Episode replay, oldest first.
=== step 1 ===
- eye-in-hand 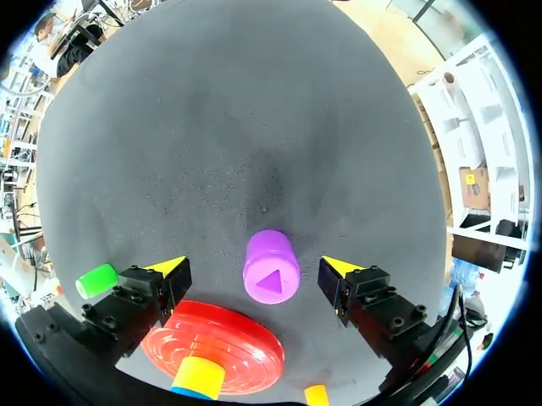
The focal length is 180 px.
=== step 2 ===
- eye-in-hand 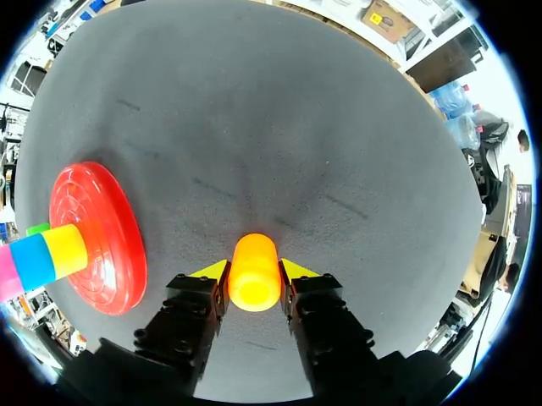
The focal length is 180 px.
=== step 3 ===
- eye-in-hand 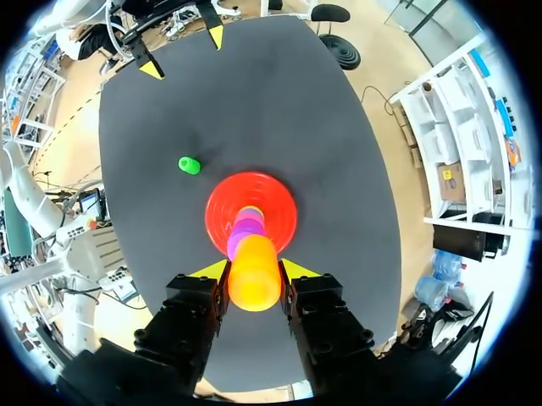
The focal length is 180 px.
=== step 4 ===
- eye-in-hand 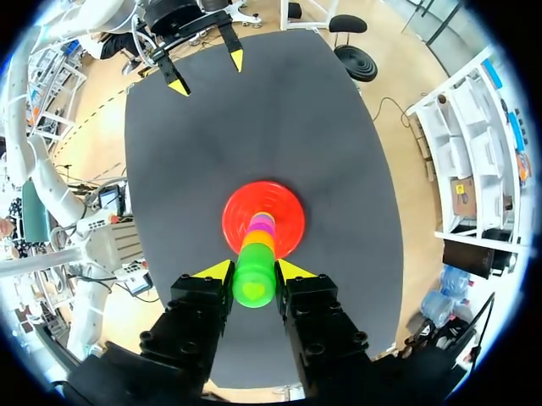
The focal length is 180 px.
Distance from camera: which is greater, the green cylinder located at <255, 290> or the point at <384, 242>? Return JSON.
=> {"value": "point at <384, 242>"}
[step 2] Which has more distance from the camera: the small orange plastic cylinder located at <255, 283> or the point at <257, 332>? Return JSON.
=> {"value": "point at <257, 332>"}
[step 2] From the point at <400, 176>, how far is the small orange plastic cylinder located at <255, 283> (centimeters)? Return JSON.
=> {"value_cm": 15.3}
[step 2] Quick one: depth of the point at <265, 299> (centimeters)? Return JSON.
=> {"value_cm": 7.3}
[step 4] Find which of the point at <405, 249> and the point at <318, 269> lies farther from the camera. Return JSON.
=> {"value": "point at <405, 249>"}
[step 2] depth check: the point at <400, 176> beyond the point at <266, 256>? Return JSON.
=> {"value": true}
